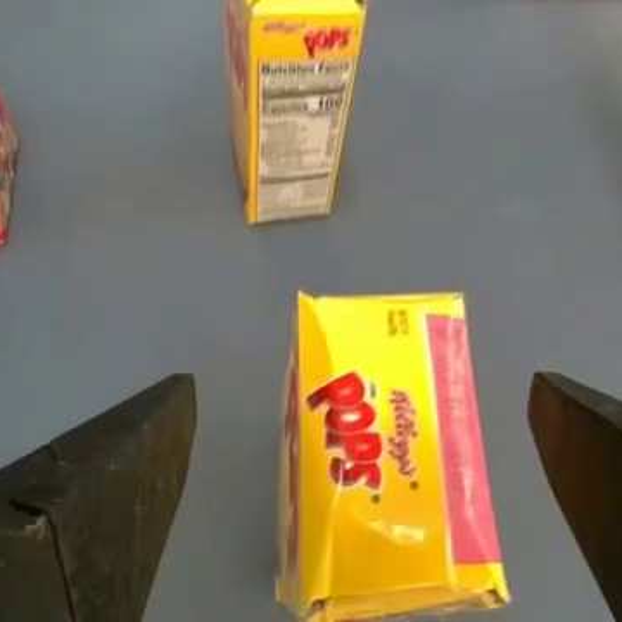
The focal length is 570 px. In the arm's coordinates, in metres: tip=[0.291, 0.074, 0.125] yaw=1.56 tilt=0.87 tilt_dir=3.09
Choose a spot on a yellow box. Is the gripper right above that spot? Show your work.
Yellow box: at (387, 453)
Spot straight below the gripper: (368, 426)
Offset right in the image ≈ 0.004 m
Offset up in the image ≈ -0.006 m
Image right, in the arm's axes = (cos(yaw), sin(yaw)) = (cos(1.56), sin(1.56)) = (0.011, 1.000)
Image up, in the arm's axes = (-sin(yaw), cos(yaw)) = (-1.000, 0.011)
Move = offset right × image right + offset up × image up = 0.004 × (0.011, 1.000) + (-0.006) × (-1.000, 0.011) = (0.006, 0.004) m
Target = tip + move = (0.291, 0.074) + (0.006, 0.004) = (0.297, 0.078) m
Length of the move = √(0.006² + 0.004²) = 0.007 m
Lined up (within 0.02 m)? 0.007 < 0.02, so yes
